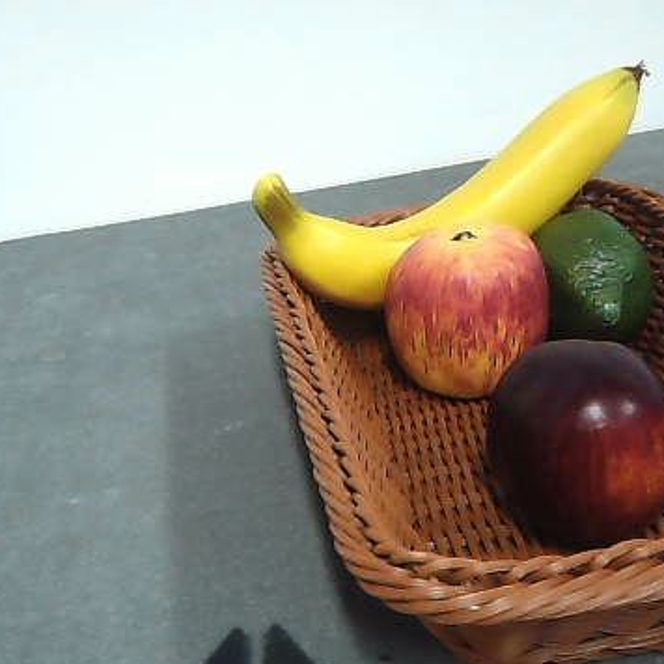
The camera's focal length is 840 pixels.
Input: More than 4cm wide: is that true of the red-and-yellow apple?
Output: Yes
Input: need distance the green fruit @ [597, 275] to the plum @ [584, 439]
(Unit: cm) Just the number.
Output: 13.4
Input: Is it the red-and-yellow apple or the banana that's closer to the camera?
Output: red-and-yellow apple
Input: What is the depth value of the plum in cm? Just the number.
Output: 26.3
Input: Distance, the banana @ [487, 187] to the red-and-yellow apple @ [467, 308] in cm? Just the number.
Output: 9.6
